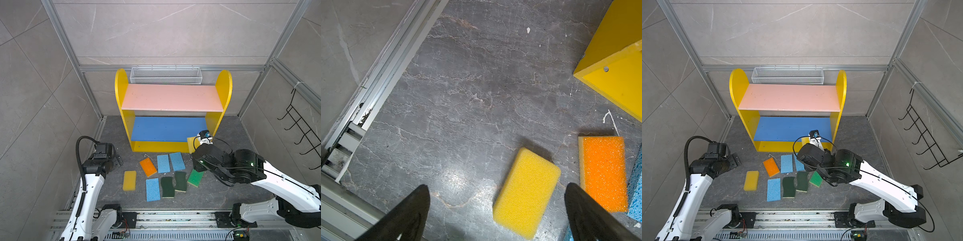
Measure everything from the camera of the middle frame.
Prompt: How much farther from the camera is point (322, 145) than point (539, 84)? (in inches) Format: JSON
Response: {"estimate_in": 2.6}

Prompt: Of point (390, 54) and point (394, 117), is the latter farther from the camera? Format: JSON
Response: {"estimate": false}

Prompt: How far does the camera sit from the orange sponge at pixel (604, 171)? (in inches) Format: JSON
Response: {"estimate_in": 9.2}

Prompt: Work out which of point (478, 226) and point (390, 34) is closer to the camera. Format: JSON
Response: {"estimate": "point (478, 226)"}

